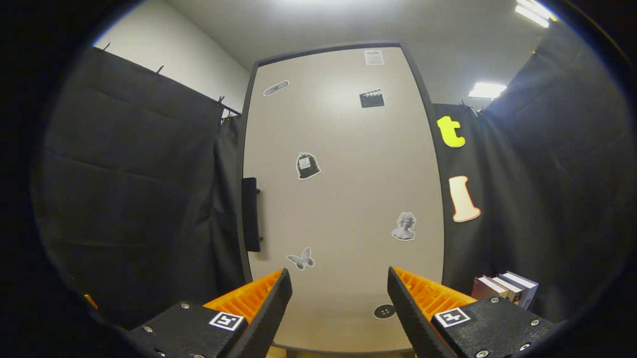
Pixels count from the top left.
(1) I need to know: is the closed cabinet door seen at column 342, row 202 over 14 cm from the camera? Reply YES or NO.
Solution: YES
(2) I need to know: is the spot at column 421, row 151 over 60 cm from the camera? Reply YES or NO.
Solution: NO
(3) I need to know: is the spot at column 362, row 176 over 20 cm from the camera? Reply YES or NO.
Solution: YES
